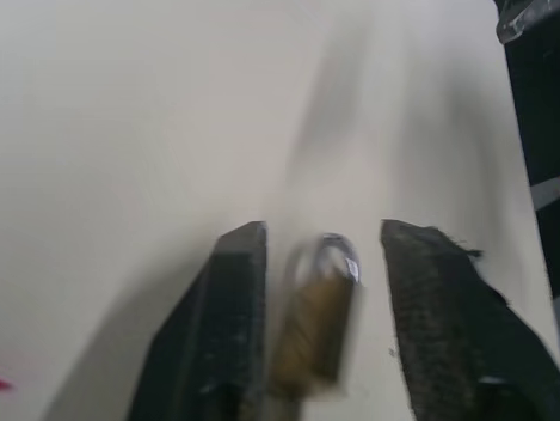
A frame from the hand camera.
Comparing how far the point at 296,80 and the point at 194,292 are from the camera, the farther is the point at 296,80.
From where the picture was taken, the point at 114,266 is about 10.6 centimeters away.
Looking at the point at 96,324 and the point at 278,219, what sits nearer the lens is the point at 96,324.
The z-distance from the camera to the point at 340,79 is 21.0 centimeters.
